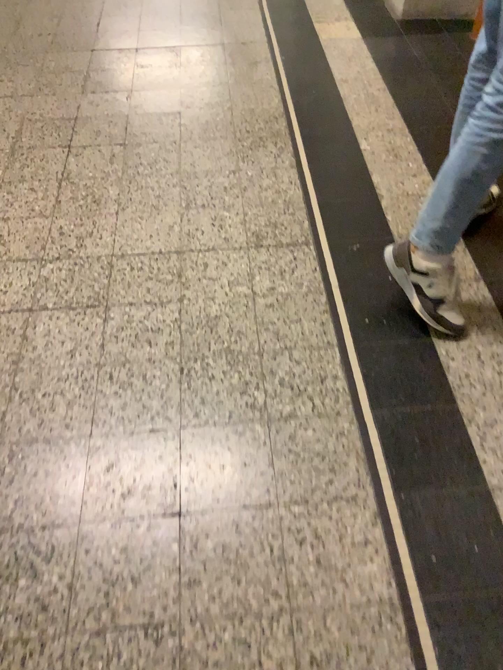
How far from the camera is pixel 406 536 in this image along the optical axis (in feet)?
3.61

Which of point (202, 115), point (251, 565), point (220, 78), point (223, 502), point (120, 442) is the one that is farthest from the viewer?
point (220, 78)

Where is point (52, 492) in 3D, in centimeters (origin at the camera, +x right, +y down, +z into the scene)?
(-42, 35, 117)

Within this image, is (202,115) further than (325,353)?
Yes

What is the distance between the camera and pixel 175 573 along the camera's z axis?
1.06 metres

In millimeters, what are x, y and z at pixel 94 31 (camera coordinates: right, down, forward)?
(-761, -1447, 2709)

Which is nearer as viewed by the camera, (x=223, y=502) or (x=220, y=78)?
(x=223, y=502)

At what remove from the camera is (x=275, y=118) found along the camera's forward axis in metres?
2.18

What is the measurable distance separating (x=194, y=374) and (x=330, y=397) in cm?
34

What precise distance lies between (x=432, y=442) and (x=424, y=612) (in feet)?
1.17

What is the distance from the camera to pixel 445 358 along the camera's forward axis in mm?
1389

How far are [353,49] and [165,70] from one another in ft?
2.86

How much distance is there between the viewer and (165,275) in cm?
160

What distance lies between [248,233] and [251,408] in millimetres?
635

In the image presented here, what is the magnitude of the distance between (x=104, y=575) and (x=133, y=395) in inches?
16.1

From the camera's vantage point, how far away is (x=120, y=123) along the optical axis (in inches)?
85.0

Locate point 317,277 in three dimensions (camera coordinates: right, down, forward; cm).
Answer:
(19, -14, 158)

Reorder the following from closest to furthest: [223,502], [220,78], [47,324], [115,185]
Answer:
[223,502], [47,324], [115,185], [220,78]

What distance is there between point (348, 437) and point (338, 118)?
4.63 feet

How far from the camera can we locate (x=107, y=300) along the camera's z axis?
1.53 metres

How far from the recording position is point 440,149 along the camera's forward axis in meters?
2.00

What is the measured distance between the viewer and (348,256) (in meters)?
1.64
